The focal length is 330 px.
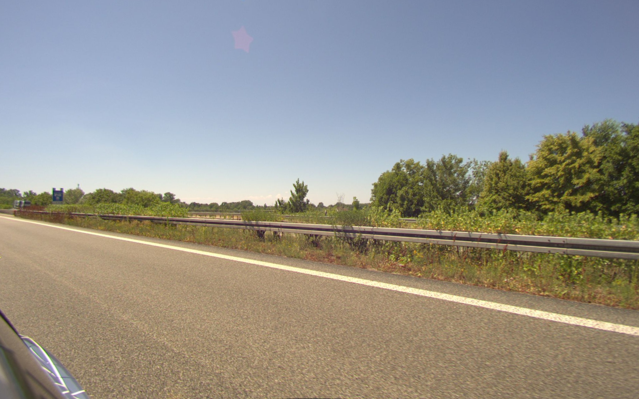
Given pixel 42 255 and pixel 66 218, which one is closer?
pixel 42 255

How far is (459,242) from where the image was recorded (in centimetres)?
711

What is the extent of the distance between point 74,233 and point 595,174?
106 feet

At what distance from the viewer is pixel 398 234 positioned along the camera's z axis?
812cm

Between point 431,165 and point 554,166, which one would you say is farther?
point 431,165

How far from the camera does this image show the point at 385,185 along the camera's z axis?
36309mm

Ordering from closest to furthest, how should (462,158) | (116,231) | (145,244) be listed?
1. (145,244)
2. (116,231)
3. (462,158)

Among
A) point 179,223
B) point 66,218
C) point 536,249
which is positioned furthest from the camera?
point 66,218

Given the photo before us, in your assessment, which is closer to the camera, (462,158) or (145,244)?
(145,244)

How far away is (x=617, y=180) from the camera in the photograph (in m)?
22.1

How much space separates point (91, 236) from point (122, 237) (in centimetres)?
185

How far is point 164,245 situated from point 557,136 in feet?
93.6

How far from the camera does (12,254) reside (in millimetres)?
9977

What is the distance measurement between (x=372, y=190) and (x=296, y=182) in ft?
34.5

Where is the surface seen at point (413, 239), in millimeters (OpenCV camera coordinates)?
(2330, 954, 7815)

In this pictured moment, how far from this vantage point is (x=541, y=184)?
2588 cm

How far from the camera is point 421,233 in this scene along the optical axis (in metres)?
7.70

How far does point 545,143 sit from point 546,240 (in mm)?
25141

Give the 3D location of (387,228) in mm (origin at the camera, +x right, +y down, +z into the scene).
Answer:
(1935, 767, 8777)

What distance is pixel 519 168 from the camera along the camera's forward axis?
27.8 metres

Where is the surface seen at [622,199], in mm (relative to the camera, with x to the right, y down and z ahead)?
(20687, 63, 22276)

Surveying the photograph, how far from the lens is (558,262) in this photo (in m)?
6.24

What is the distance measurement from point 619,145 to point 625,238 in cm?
2362
